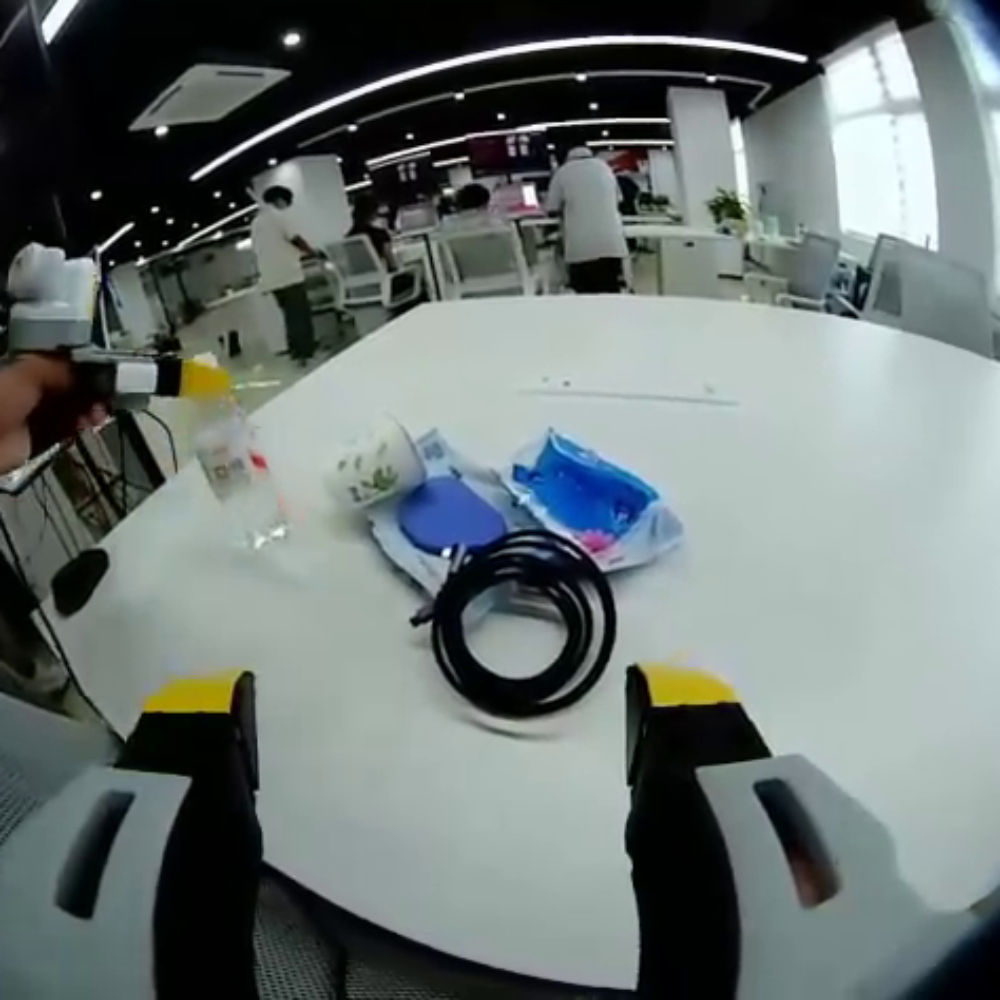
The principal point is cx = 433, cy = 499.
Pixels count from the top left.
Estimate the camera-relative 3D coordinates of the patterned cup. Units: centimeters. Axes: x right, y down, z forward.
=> -5.4, -2.0, 37.6
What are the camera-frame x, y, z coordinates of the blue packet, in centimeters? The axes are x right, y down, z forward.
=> 12.2, 0.7, 33.9
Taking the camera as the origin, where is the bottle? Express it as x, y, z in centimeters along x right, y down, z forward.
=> -16.3, -1.0, 34.3
